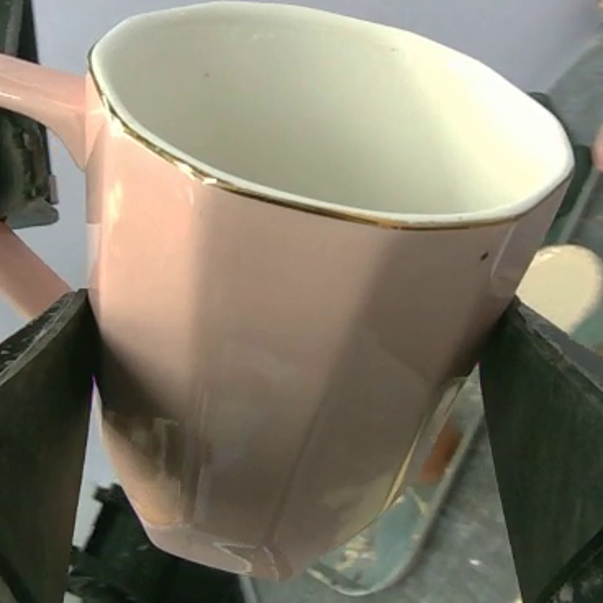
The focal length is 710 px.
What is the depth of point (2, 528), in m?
0.089
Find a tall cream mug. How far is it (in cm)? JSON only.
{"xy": [328, 171], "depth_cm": 16.1}
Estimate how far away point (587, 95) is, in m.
0.747
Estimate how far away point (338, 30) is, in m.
0.158
